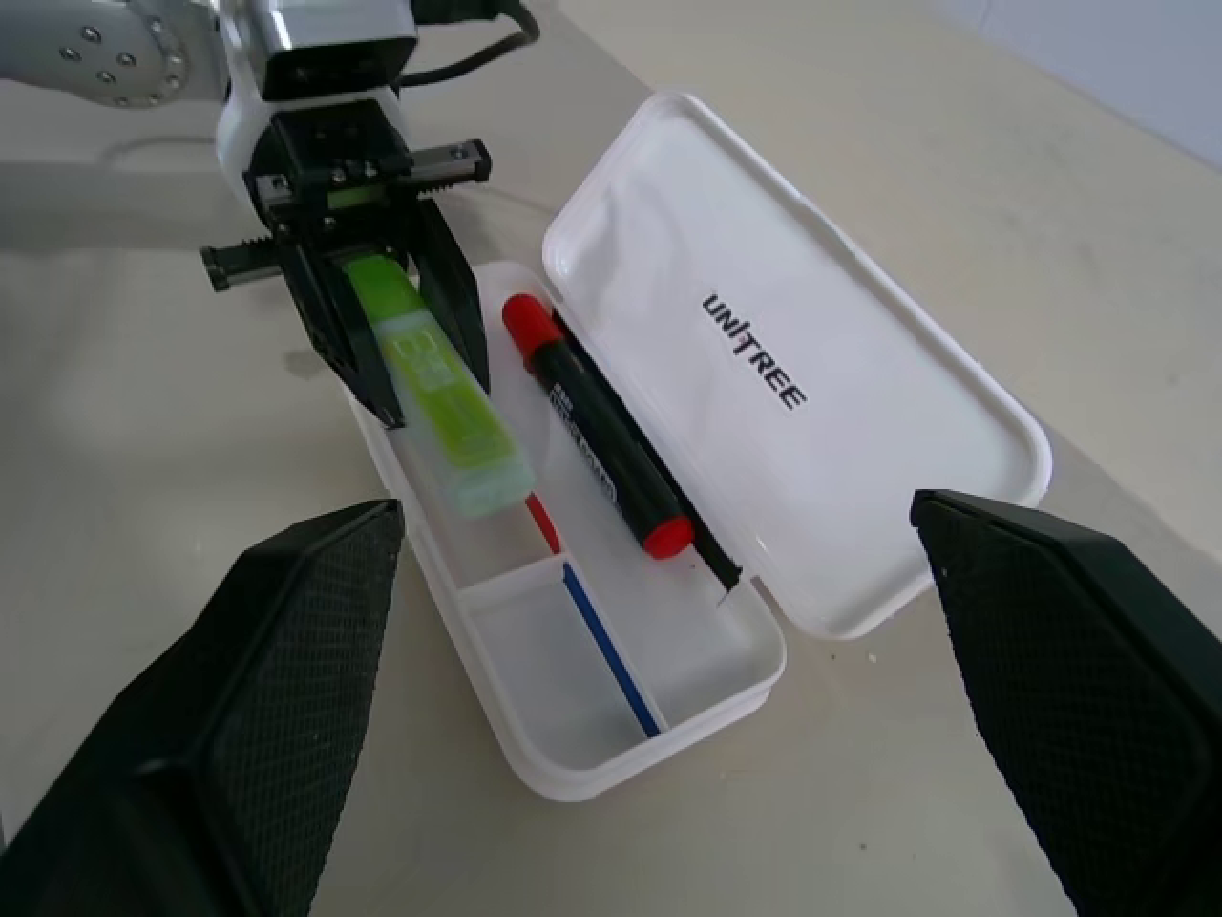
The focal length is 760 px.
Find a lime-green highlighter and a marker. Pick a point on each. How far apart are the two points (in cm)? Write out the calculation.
Lime-green highlighter: pixel (455, 430), depth ≈ 21.7 cm
Marker: pixel (621, 467), depth ≈ 25.9 cm
Difference across the image ≈ 5.0 cm
Depth difference = 25.9 − 21.7 = 4.2 cm
Total distance = √(difference across the image² + depth difference²) = √(5.0² + 4.2²) = 6.5 cm
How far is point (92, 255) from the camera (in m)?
0.301
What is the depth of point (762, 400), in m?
0.250
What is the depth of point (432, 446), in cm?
22.3
